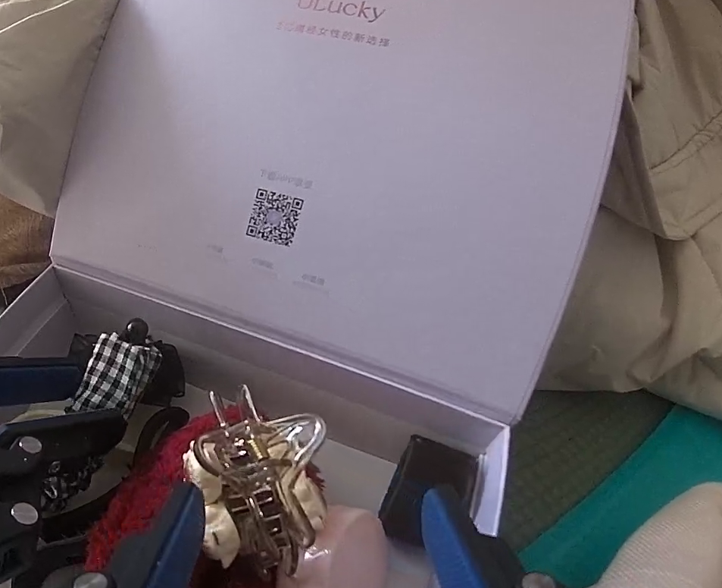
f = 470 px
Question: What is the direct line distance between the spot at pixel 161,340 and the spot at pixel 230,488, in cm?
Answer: 10.0 centimeters

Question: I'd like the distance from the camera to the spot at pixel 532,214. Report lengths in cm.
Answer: 15.7 centimeters

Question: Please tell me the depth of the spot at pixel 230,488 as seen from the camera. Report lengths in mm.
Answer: 124 millimeters

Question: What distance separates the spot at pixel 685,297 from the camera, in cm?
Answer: 21.2 centimeters

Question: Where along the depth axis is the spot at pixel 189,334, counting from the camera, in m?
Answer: 0.190 meters

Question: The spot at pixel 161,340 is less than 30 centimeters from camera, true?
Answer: yes

